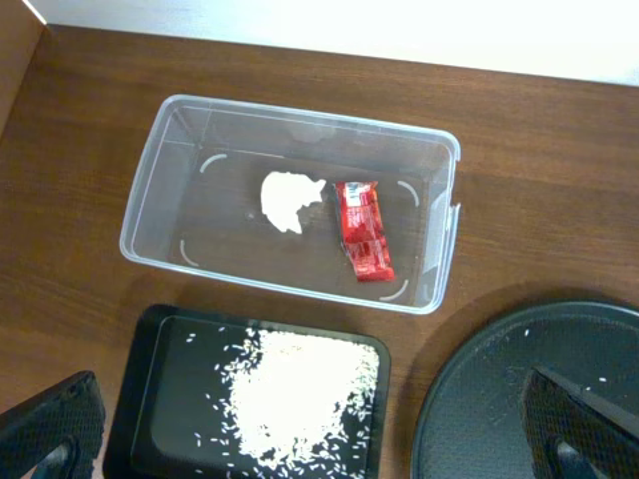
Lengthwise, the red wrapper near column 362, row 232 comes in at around 5 inches.
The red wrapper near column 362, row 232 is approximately 2 inches in width.
